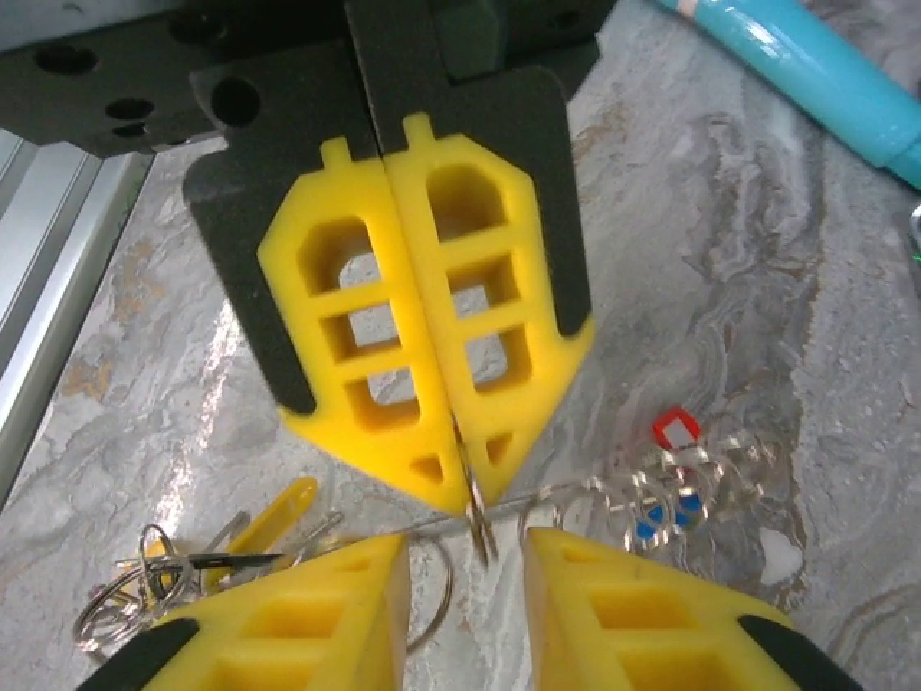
Does dragging the tube rightward take it away from the middle of the image? yes
Suppose the photo fades out column by column, beginning on the right. Is the tube gone before the middle of the picture? yes
From the camera's view, which way should the gripper move to reach the keys at (672, 429): right or left? right
To bring the keys at (672, 429) within the gripper's grasp, should the gripper travel toward the camera image's right side? yes
